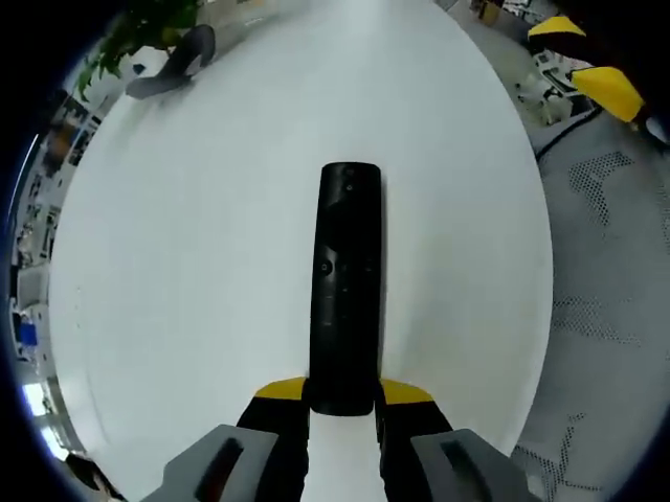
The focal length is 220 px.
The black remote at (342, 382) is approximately 1.4 in in width.
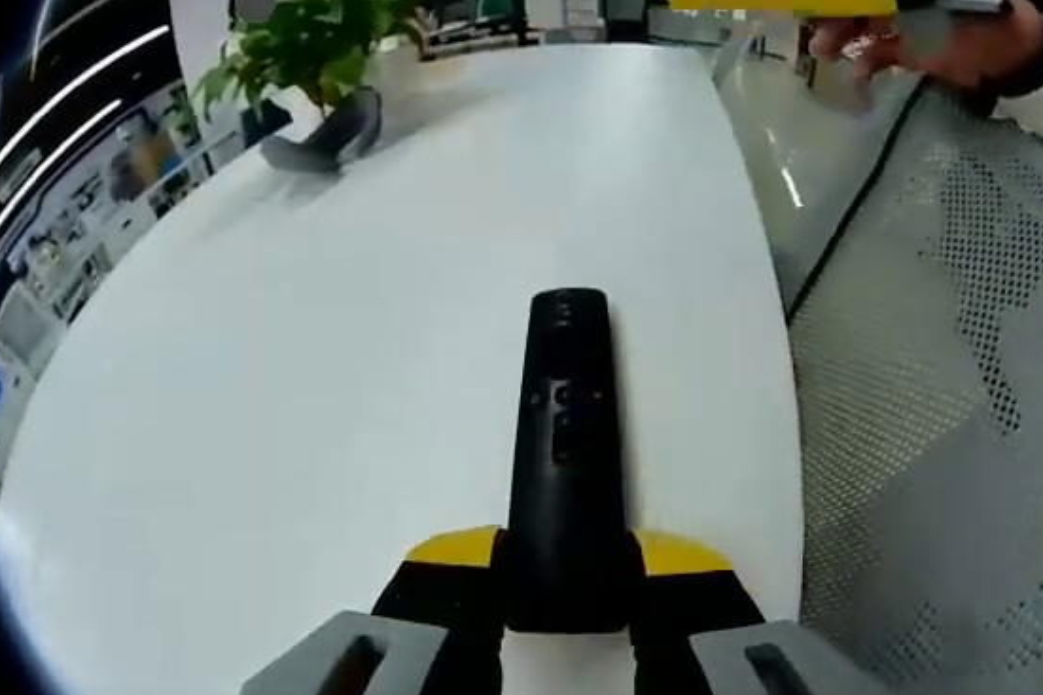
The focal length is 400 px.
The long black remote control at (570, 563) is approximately 1.4 in in width.
